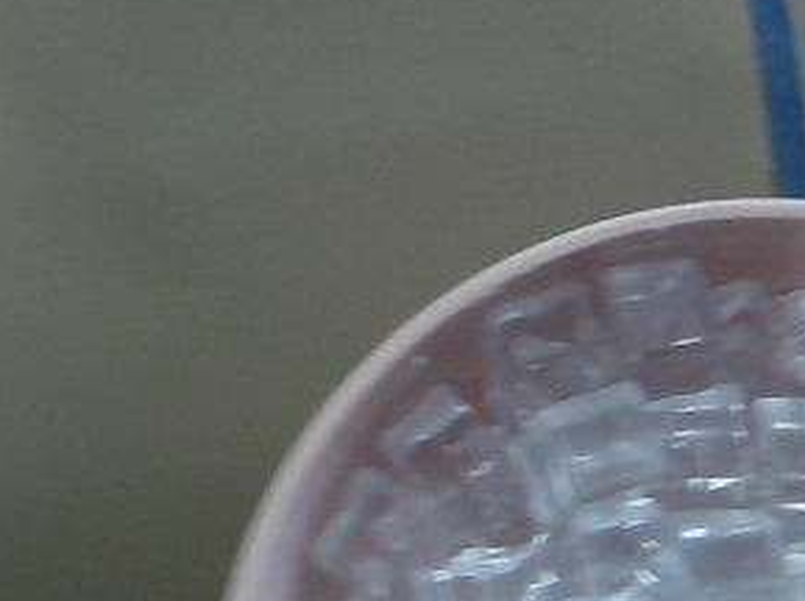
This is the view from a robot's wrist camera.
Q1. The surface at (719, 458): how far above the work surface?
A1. 5.9 centimetres

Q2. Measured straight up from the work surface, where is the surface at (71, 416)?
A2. 0.0 centimetres

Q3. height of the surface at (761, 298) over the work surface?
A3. 4.9 centimetres

